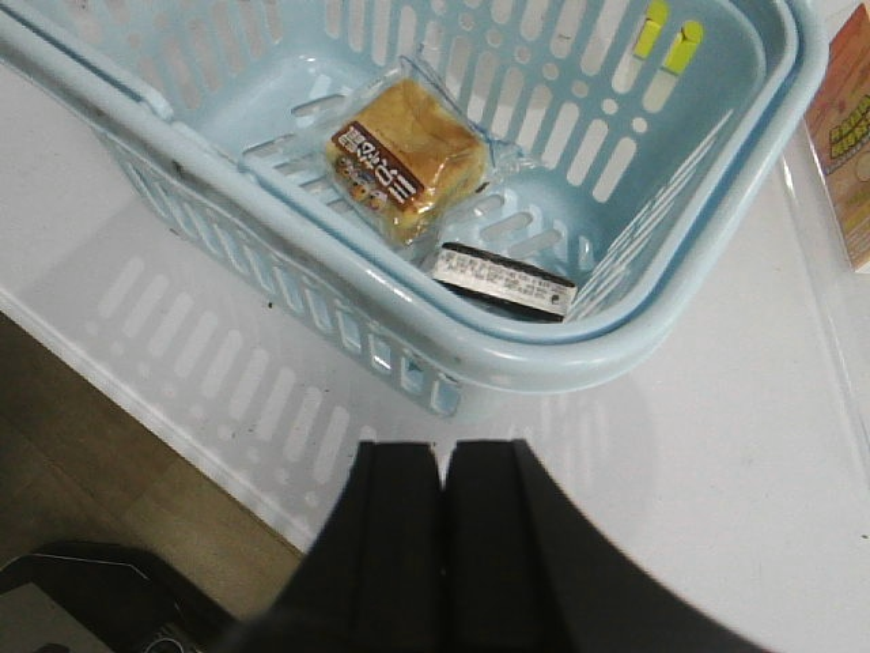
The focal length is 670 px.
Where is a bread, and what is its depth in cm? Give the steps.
Pixel: (405, 159)
Edges: (364, 108), (449, 206)
Size in pixels = √((449 - 364)² + (206 - 108)²) = 130 px
True size ≈ 7.6 cm
Depth = focal length × true size / size in pixels = 670 × 7.6 / 130 = 39.2 cm
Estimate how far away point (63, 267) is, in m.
0.394
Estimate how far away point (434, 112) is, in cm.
39.3
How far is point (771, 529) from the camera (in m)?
0.367
